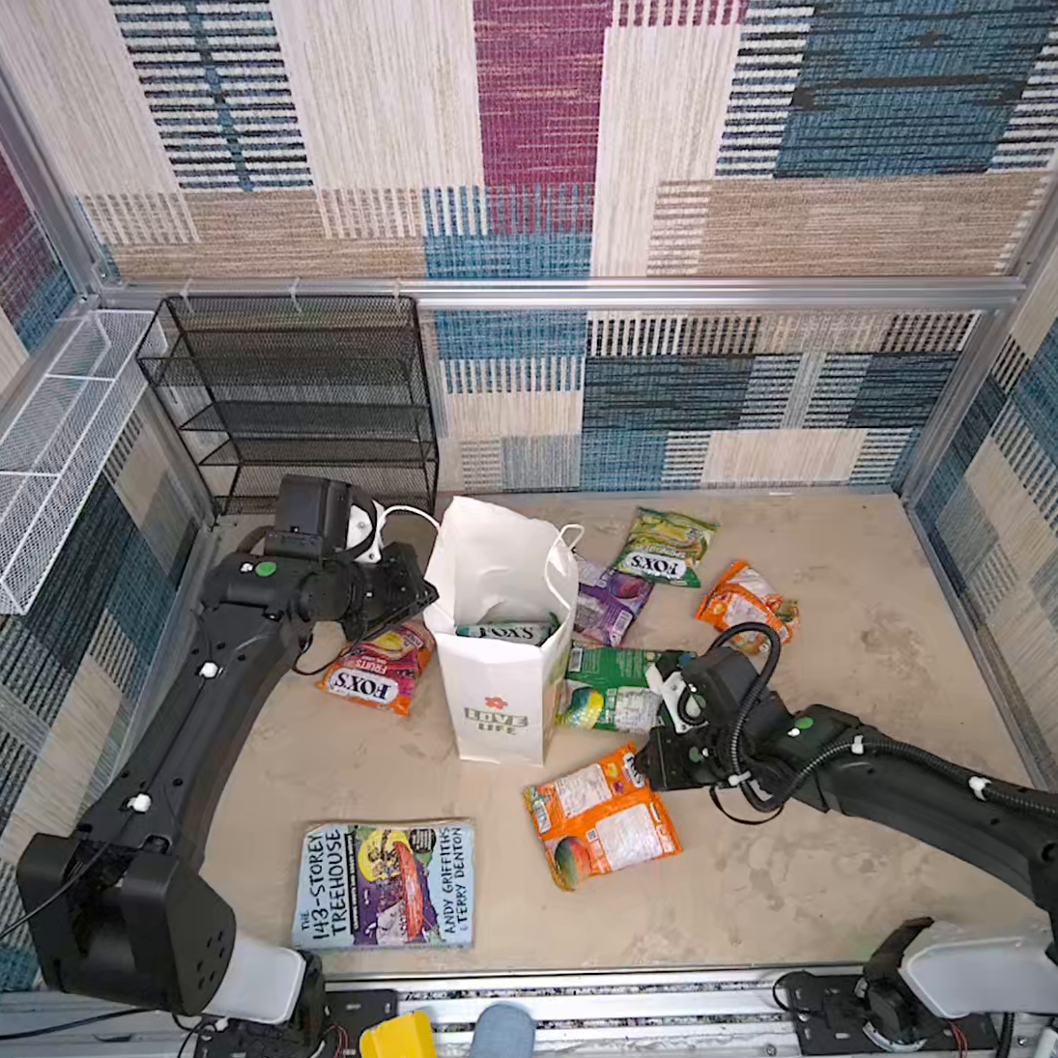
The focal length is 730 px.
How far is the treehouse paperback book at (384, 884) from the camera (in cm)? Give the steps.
Endpoints: (296, 884), (473, 884)
True size: about 19.7 cm
Apparent size = 473 - 296 = 177 px
Distance from the camera = focal length * true size / apparent size = 730 * 19.7 / 177 = 81.2 cm
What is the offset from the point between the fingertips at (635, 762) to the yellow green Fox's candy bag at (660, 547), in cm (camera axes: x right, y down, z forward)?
7.6, -26.1, 26.3
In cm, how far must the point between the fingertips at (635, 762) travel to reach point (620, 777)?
2.4
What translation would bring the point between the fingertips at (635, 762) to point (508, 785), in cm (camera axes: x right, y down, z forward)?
-15.1, 4.4, 6.2
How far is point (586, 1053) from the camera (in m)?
0.741
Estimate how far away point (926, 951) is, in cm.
63.2
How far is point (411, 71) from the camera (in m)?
0.780
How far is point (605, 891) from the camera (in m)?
0.831
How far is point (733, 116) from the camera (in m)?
0.830
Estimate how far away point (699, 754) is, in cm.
74.0
